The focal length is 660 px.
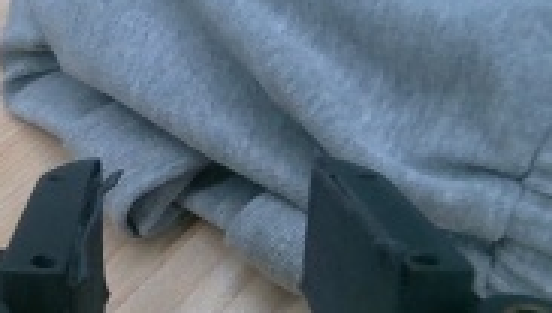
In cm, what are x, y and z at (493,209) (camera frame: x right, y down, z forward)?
(3.8, 1.0, 12.7)

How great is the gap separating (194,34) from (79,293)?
0.098m

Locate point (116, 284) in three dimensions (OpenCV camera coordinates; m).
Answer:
(-0.038, 0.031, 0.153)

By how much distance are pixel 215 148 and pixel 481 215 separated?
0.056 m

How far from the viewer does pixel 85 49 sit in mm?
165

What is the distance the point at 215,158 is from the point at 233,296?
0.032 m

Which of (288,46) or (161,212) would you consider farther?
(161,212)

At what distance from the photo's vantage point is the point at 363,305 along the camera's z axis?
0.085 metres

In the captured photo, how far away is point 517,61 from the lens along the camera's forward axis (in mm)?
119

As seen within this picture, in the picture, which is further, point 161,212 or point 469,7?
point 161,212

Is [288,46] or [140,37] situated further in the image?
[140,37]

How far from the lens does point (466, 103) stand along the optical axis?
13.1cm

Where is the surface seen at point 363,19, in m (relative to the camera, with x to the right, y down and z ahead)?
(0.016, -0.027, 0.135)

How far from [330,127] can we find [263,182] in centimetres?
2.3

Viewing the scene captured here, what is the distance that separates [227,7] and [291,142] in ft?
0.113

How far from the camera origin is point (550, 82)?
115 millimetres

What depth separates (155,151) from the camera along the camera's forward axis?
6.24 inches

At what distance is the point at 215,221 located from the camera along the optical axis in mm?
157

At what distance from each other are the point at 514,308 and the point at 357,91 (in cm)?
6.8

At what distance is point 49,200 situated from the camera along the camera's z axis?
0.271 feet

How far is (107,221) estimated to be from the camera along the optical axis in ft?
0.536
